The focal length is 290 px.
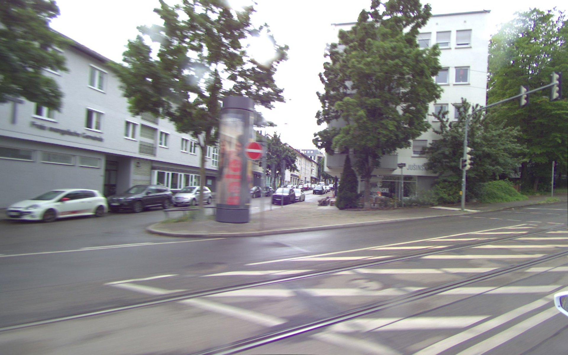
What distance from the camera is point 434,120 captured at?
22983mm

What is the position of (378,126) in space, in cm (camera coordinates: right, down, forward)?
(502, -278, 1586)

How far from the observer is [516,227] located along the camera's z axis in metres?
10.5

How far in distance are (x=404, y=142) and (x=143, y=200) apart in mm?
17508

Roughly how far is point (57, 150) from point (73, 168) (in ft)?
5.19

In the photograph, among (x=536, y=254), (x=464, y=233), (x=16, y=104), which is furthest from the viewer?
(x=16, y=104)

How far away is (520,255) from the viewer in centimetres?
647

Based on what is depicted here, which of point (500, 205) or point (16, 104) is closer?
point (16, 104)

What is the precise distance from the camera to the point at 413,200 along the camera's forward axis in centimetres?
2344

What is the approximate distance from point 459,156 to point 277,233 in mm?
16409

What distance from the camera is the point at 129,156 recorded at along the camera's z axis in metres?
24.0

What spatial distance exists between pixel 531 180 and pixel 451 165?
16.5 meters

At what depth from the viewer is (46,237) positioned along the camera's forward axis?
871 centimetres

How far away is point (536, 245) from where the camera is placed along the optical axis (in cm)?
752

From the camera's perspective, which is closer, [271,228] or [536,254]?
[536,254]

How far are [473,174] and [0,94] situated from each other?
26033 millimetres

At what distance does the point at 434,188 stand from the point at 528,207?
18.3 ft

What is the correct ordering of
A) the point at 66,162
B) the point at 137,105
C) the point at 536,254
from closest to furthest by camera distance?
1. the point at 536,254
2. the point at 137,105
3. the point at 66,162

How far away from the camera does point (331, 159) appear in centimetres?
2274

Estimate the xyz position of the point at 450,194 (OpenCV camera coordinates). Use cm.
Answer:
(1147, 99, 2032)

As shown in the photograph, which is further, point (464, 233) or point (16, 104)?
point (16, 104)

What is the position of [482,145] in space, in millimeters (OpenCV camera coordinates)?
(13331, -2242, 19809)

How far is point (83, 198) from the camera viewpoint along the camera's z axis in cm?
1460
